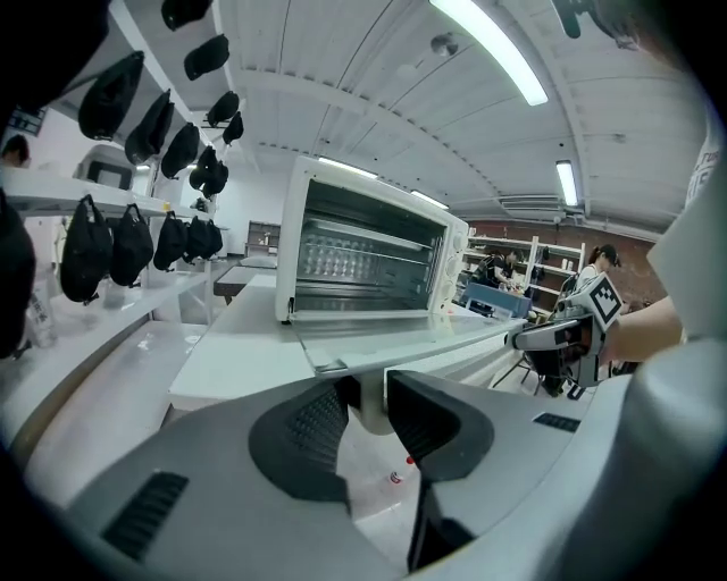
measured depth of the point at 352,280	553 mm
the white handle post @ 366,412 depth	99 mm
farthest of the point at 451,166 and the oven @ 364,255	the point at 451,166
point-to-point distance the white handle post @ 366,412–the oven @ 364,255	493 mm
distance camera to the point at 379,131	2169 mm
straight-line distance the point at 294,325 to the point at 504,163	3726 mm
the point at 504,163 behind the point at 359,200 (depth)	1735 mm
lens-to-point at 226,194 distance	3308 mm
